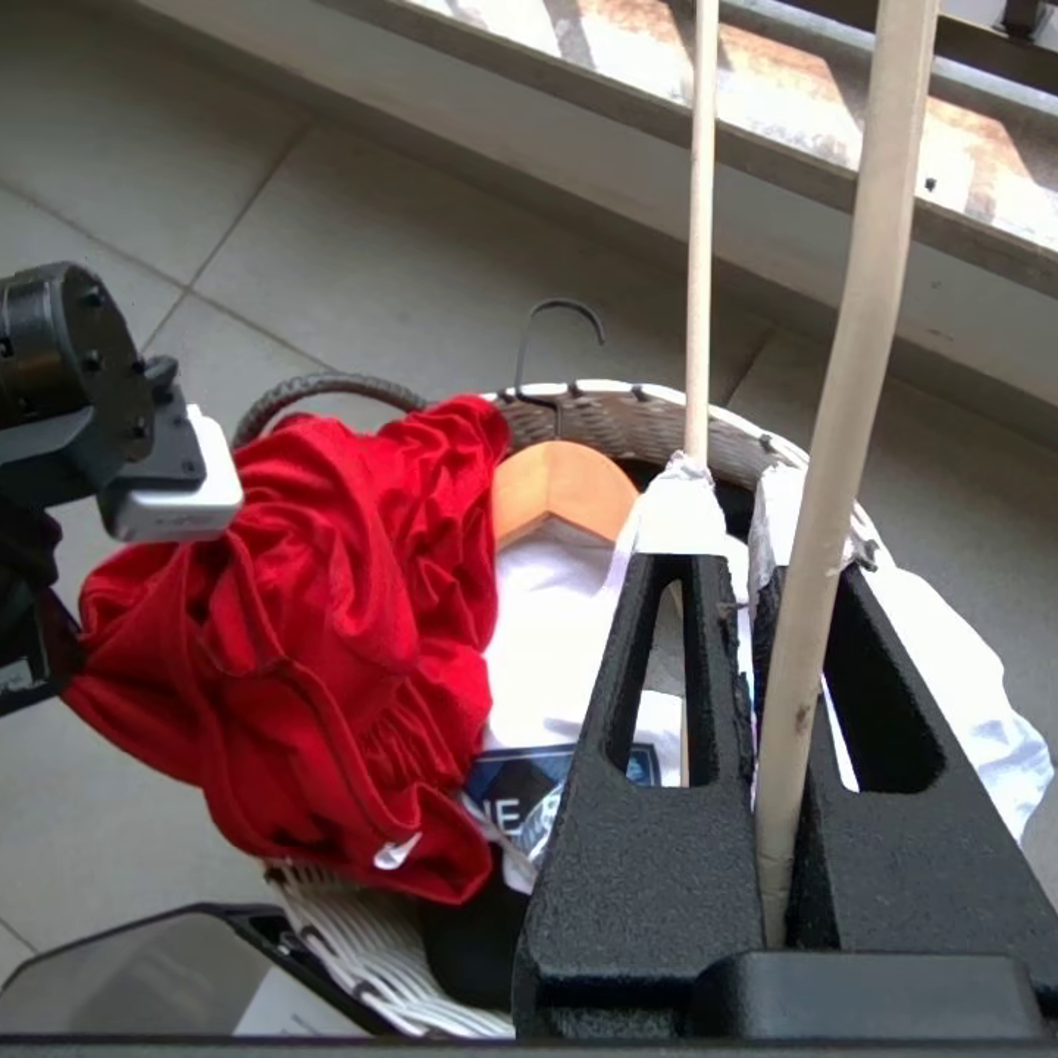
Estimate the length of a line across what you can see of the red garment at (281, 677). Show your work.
True size: about 19.9 cm
Edges: (274, 857), (292, 420)
Size in pixels = sqrt((292 - 274)^2 + (857 - 420)^2) = 437 px
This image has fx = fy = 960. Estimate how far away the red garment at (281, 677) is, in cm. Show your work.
Depth = focal length * true size / size in pixels = 960 * 19.9 / 437 = 43.7 cm
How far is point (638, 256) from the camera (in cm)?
91.5
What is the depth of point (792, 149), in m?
0.61
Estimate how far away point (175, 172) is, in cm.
106.5
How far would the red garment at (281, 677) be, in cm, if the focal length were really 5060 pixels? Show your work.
Depth = focal length * true size / size in pixels = 5060 * 19.9 / 437 = 230.4 cm
